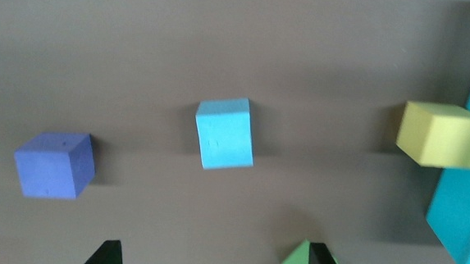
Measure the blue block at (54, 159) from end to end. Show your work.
Real size ≈ 8.1 cm
Edges: (54, 133), (54, 198)
Size in pixels = 198 − 133 = 65 px
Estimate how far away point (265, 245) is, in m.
0.473
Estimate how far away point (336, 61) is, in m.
0.374
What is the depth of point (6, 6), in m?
0.350
